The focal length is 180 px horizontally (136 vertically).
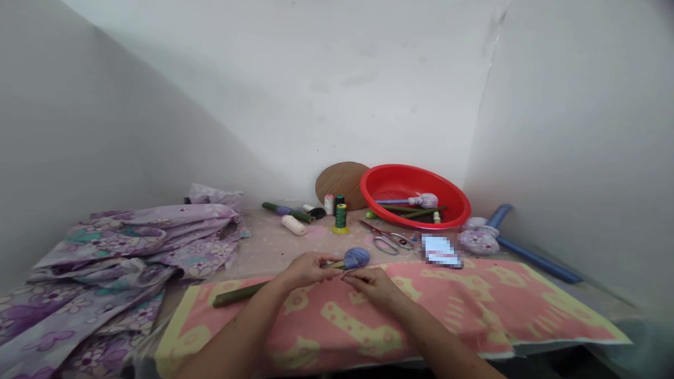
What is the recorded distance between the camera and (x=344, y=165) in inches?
28.75

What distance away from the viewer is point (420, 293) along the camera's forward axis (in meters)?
0.348

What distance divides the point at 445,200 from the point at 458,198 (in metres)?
0.043

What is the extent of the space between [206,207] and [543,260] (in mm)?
900

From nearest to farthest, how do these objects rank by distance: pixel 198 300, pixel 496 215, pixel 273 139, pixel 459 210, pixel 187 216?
1. pixel 198 300
2. pixel 187 216
3. pixel 496 215
4. pixel 459 210
5. pixel 273 139

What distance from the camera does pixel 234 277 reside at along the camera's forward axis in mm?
368

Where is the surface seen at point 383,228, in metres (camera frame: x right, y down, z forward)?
(0.167, 0.184, 0.638)

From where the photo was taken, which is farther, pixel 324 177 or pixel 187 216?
pixel 324 177

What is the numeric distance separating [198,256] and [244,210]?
0.375 metres

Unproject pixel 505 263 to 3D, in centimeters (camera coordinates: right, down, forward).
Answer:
(42.0, 24.4, 45.0)

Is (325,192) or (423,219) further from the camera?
(325,192)

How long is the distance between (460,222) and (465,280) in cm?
24.4

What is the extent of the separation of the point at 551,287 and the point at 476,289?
16.5 centimetres

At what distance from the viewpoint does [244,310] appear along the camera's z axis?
234 mm

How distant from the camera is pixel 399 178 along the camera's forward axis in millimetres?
688

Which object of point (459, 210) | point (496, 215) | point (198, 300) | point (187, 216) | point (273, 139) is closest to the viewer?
point (198, 300)

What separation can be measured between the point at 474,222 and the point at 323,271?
533 mm

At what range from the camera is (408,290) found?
0.354 metres

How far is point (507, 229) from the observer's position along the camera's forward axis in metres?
0.576

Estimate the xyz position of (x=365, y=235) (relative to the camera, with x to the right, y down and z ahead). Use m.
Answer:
(0.090, 0.197, 0.573)

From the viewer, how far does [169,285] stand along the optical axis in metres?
0.352

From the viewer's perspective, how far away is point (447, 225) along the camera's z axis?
0.553 m

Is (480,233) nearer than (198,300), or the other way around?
(198,300)
